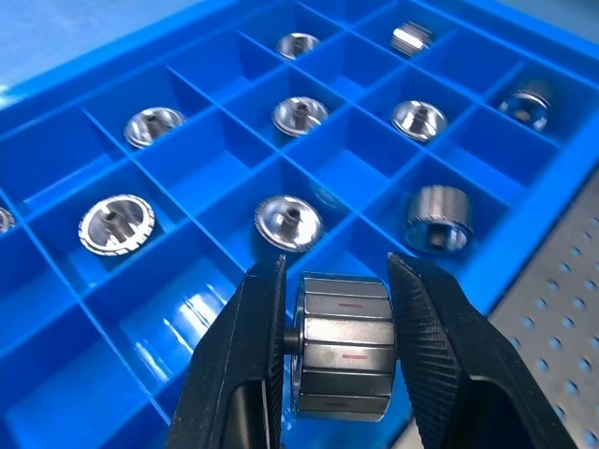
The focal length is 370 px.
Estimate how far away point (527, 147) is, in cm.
21.4
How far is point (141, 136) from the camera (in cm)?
21.2
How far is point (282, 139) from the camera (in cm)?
22.6
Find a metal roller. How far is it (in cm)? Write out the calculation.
Position in the image: (340, 341)
Endpoints: (336, 418), (345, 276)
Span in the image = sqrt((345 - 336)**2 + (418 - 276)**2) = 142 px
Physical span ~ 3.6 cm
Depth = focal length * physical span / span in the image = 370 * 3.6 / 142 = 9.4 cm
